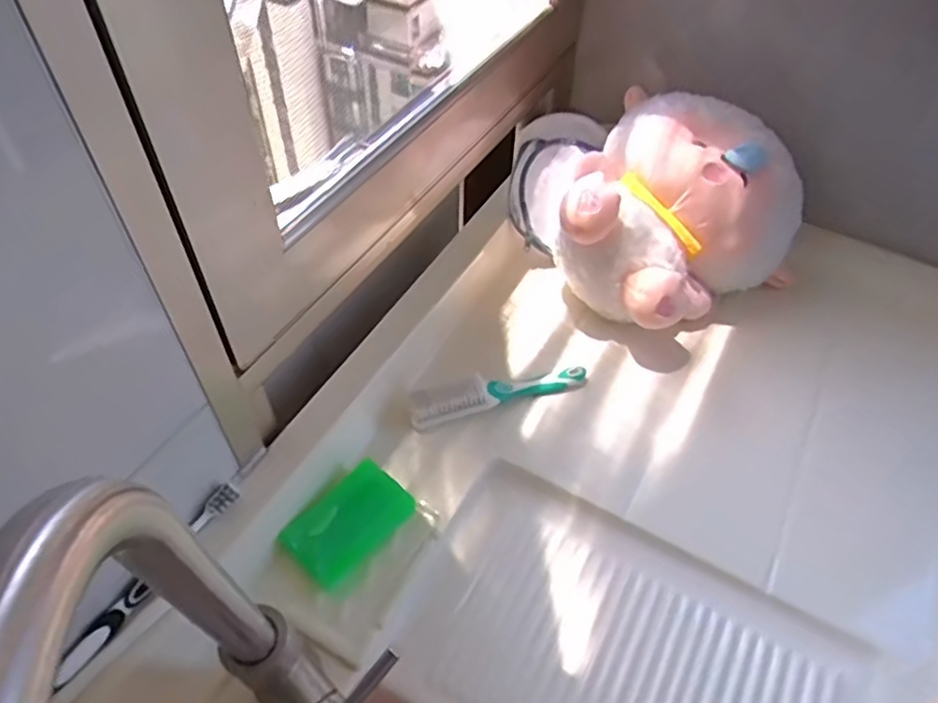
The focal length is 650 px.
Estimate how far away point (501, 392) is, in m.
0.653
